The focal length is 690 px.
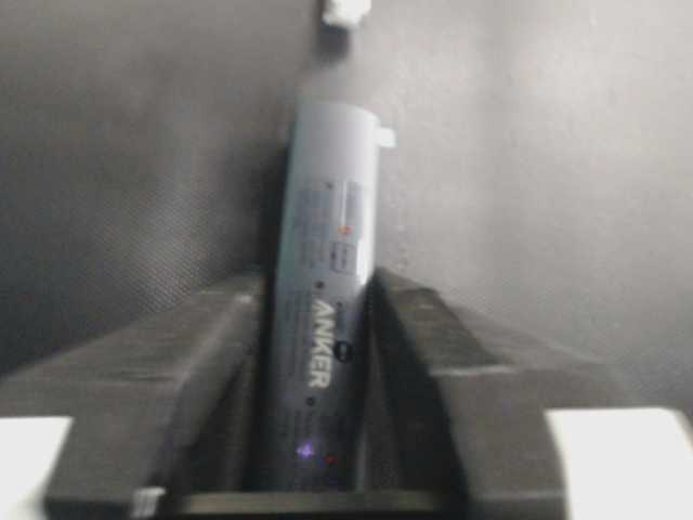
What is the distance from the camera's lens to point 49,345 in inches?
5.35

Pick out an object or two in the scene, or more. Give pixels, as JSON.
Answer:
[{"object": "hub", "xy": [326, 239]}]

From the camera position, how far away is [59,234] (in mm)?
141

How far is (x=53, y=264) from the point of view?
13.8cm

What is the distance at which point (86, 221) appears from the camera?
0.143m

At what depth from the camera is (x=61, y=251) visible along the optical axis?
0.140 metres
